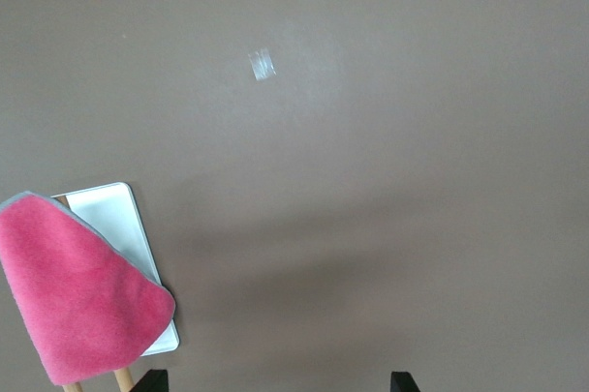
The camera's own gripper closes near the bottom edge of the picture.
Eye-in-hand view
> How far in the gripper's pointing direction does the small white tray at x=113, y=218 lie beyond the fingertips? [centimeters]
~32.1 cm.
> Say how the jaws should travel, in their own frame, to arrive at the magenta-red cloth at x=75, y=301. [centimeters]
Left 22.7 cm / down 2.4 cm / forward 21.7 cm.
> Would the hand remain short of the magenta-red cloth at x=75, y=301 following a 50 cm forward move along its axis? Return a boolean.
False
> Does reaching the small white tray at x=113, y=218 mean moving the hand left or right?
Left.
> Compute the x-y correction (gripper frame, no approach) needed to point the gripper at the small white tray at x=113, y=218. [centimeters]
Left 23.6 cm / up 5.8 cm.
